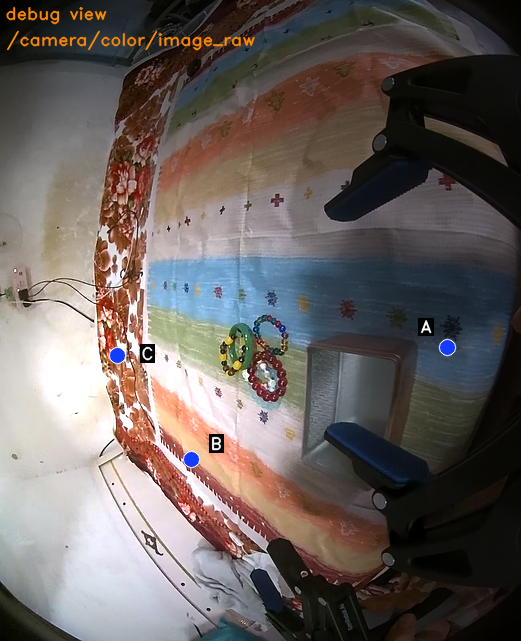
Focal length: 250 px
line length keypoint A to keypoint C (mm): 1062
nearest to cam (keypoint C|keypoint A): keypoint A
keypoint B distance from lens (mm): 600
